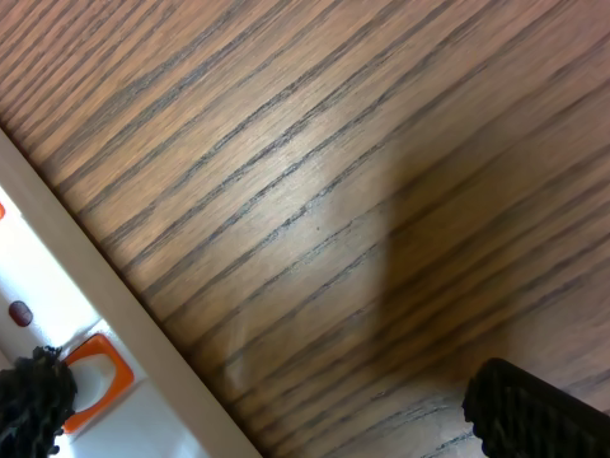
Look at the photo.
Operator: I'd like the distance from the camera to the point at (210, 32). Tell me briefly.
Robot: Looking through the camera, the point at (210, 32) is about 11.0 centimetres away.
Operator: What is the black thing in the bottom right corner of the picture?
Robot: It looks like a ridged black finger of the gripper.
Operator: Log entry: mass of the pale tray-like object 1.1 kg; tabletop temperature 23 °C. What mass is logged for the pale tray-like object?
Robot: Its logged mass is 1.1 kg.
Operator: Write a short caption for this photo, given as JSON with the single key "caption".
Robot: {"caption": "A wooden surface with dark grain lines beside the edge of a pale tray-like object, with black gripper fingers at the bottom"}
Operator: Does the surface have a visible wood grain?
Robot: Yes, it does.
